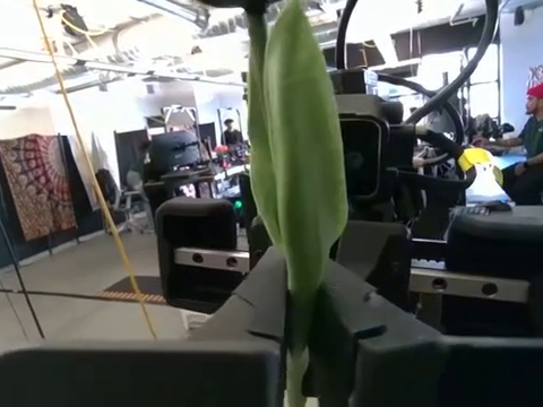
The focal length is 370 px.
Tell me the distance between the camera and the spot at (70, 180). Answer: Estimated at 5.2 m.
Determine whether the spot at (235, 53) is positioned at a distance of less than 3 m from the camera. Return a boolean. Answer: False
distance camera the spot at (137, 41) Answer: 4.4 m or so.
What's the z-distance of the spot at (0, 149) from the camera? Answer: Somewhere near 4.4 m.
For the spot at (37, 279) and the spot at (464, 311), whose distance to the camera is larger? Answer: Looks like the spot at (37, 279).
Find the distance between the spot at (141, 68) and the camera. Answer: It's 4.7 m away.
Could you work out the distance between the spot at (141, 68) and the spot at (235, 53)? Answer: Around 1.3 m, point to point.
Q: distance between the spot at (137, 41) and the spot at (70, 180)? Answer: Looks like 2.2 m.
